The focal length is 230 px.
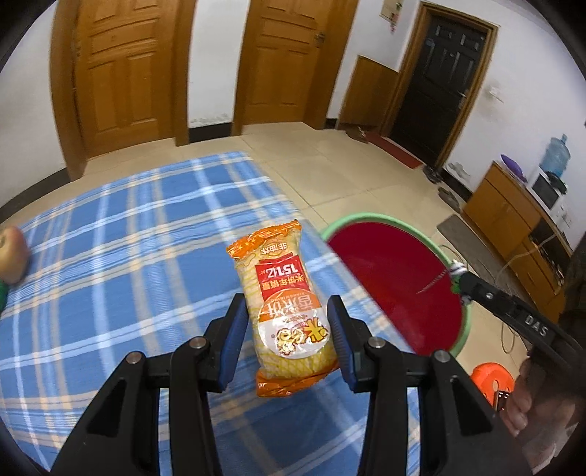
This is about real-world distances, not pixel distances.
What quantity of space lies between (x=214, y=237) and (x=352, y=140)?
2.232m

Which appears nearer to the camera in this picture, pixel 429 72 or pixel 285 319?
pixel 285 319

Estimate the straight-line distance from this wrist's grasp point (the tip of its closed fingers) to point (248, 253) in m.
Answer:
0.038

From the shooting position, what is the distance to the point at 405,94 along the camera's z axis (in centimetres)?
204.3

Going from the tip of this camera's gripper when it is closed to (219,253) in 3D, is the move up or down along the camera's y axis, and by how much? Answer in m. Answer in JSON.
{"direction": "up", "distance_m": 0.024}

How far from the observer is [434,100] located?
1.767m

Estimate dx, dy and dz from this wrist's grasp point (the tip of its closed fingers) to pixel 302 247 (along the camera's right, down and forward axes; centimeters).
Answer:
(1.2, -3.0, 10.8)

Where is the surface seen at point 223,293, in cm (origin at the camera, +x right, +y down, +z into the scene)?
(-5.8, 4.5, 18.6)

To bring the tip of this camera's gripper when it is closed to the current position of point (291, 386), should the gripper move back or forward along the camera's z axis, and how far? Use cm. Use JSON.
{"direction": "back", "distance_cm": 3.7}

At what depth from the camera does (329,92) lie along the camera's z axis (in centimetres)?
177.0

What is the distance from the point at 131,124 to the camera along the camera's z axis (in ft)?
4.014

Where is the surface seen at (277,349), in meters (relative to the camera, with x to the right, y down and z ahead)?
(-0.006, 0.049, 0.096)

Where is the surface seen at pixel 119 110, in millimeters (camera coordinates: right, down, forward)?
(-1266, -978, 1088)

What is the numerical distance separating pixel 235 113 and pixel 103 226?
1.637 metres

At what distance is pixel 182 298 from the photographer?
175 mm

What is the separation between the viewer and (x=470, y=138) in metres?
1.537

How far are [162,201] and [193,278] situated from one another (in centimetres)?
12.6

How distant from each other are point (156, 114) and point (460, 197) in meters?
2.910

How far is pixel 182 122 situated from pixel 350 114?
5.624ft

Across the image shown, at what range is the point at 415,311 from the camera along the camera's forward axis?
0.348 m

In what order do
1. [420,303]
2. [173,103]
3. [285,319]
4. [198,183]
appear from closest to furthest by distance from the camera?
[285,319], [198,183], [420,303], [173,103]

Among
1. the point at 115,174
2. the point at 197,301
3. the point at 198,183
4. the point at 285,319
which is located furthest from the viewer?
the point at 115,174

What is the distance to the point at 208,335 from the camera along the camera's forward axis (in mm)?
83

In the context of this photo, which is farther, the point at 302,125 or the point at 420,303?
the point at 302,125

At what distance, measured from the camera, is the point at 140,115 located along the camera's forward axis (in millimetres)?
1219

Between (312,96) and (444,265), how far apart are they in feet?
7.161

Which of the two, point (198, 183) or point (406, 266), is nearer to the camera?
point (198, 183)
